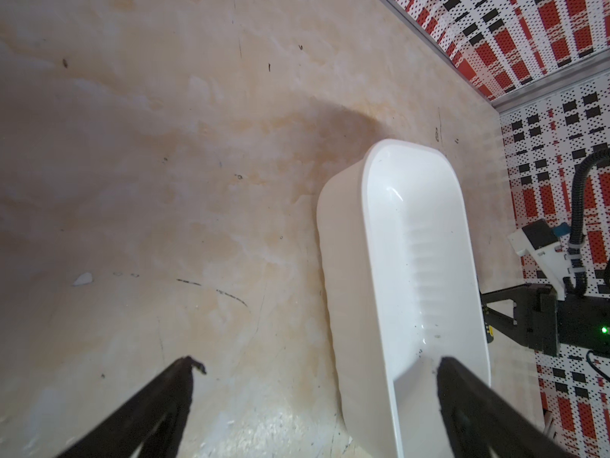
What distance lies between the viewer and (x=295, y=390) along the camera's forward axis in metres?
0.196

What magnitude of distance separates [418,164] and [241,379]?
238mm

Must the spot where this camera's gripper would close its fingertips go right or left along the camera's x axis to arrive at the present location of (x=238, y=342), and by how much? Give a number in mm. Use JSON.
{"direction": "left", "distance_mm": 46}

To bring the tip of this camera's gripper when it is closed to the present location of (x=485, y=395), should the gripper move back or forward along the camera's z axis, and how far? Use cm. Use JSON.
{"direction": "back", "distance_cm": 2.4}

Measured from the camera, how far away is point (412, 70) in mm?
390

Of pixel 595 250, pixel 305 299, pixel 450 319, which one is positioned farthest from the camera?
pixel 595 250

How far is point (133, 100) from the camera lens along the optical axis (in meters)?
0.159

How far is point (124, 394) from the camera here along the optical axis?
13.4cm

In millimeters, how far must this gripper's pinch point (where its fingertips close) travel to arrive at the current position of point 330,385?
143

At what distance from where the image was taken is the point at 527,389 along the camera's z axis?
0.517m

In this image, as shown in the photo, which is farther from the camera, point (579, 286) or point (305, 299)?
point (579, 286)

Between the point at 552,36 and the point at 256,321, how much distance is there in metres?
0.734

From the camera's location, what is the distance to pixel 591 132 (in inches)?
21.94

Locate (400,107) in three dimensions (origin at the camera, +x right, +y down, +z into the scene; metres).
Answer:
(0.134, -0.159, 0.354)

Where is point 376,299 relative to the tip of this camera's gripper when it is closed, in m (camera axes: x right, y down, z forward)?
(0.045, -0.008, 0.070)

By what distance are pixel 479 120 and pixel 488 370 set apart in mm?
479

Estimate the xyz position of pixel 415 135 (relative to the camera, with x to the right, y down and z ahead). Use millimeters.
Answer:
(163, -128, 370)

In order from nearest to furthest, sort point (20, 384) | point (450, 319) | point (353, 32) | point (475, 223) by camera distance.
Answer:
point (20, 384) → point (450, 319) → point (353, 32) → point (475, 223)

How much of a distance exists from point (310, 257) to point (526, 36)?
628 millimetres

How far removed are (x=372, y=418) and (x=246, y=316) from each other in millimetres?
109

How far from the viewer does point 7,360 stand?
0.112m

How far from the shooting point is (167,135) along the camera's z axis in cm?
16.7

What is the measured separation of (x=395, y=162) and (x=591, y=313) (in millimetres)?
269

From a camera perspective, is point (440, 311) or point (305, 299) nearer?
point (305, 299)

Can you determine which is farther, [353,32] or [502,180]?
[502,180]

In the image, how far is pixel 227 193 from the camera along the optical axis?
18.6cm

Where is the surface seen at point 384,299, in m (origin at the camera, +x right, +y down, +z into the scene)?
(0.083, 0.068, 0.265)
